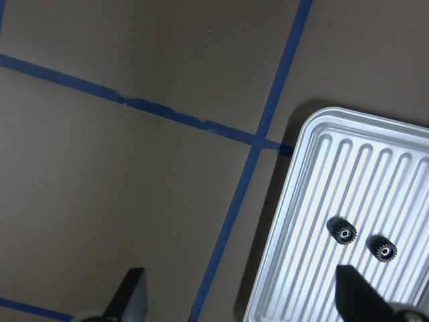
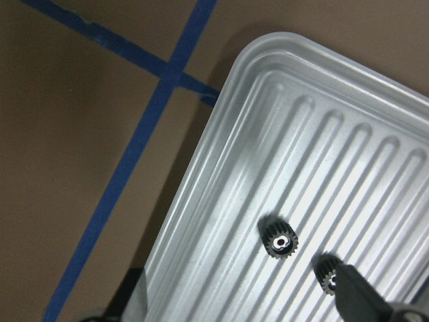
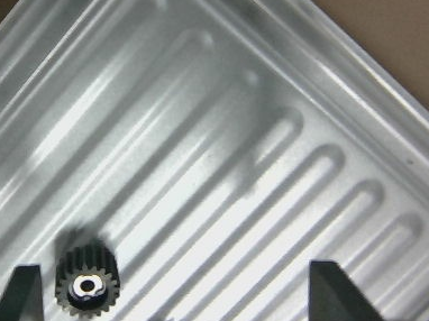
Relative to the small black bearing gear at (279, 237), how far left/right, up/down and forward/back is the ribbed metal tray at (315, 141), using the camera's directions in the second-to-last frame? 21mm to the right; 62mm up; 9mm back
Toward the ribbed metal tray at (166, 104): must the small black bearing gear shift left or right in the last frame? right
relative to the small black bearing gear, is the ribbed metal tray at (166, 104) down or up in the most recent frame up
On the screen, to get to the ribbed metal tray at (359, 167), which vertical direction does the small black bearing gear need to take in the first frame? up
